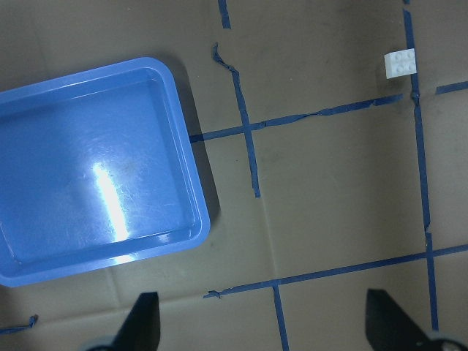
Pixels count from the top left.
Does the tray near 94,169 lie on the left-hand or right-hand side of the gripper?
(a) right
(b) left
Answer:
(b)
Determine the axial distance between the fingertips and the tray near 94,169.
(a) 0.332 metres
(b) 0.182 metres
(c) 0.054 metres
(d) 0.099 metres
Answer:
(a)
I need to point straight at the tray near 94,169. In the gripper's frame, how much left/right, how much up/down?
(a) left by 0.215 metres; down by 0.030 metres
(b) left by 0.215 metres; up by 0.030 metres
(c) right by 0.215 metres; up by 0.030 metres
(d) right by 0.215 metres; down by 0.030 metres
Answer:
(b)
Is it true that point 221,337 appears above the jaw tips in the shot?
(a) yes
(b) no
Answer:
(b)
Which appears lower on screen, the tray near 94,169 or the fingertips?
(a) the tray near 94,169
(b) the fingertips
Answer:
(b)
